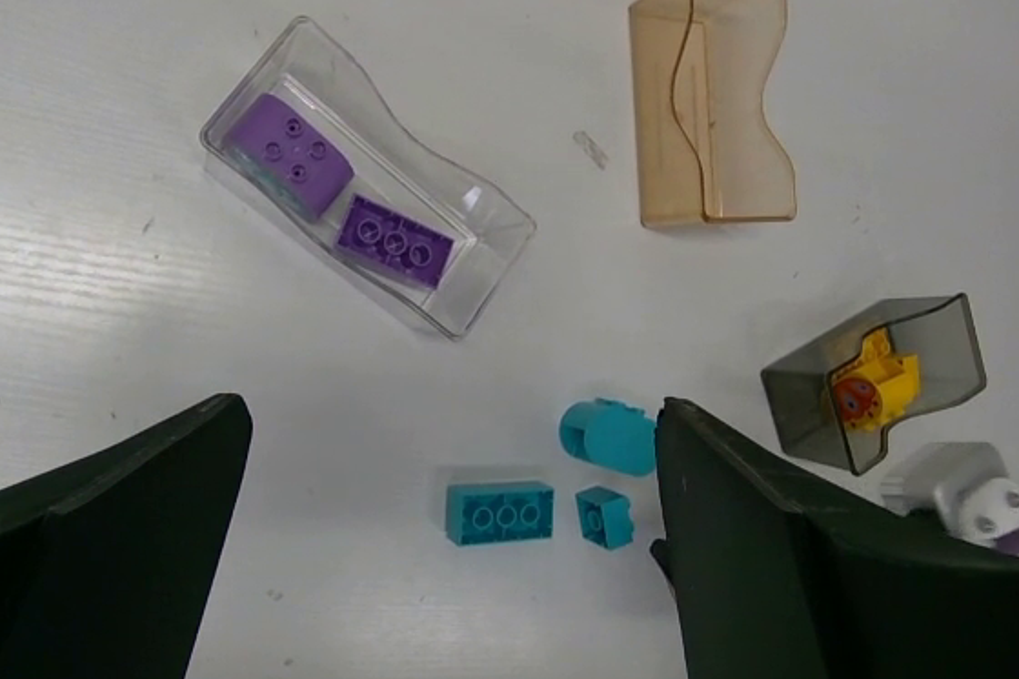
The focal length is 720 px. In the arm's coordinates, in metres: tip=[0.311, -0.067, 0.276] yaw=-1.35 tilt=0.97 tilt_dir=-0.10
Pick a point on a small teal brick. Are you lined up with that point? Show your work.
Small teal brick: pixel (492, 510)
Going straight down, the gripper lands at: (252, 372)
Gap right in the image ≈ 0.139 m
Gap up in the image ≈ -0.083 m
Image right, in the arm's axes = (cos(yaw), sin(yaw)) = (cos(-1.35), sin(-1.35)) = (0.219, -0.976)
Image up, in the arm's axes = (-sin(yaw), cos(yaw)) = (0.976, 0.219)
Move = gap right · image right + gap up · image up = 0.139 · (0.219, -0.976) + (-0.083) · (0.976, 0.219) = (-0.051, -0.154) m
Goal = tip + move = (0.311, -0.067) + (-0.051, -0.154) = (0.260, -0.221) m
Distance to move = √((-0.051)² + (-0.154)²) = 0.162 m
Lined up (within 0.02 m)? 0.162 ≥ 0.02, so no
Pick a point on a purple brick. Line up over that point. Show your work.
Purple brick: pixel (290, 153)
Going straight down, the gripper lands at: (252, 372)
Gap right in the image ≈ 0.010 m
Gap up in the image ≈ 0.110 m
Image right, in the arm's axes = (cos(yaw), sin(yaw)) = (cos(-1.35), sin(-1.35)) = (0.219, -0.976)
Image up, in the arm's axes = (-sin(yaw), cos(yaw)) = (0.976, 0.219)
Move = gap right · image right + gap up · image up = 0.010 · (0.219, -0.976) + 0.110 · (0.976, 0.219) = (0.110, 0.014) m
Goal = tip + move = (0.311, -0.067) + (0.110, 0.014) = (0.421, -0.053) m
Distance to move = √(0.110² + 0.014²) = 0.111 m
Lined up before moving (within 0.02 m)? 0.111 ≥ 0.02, so no
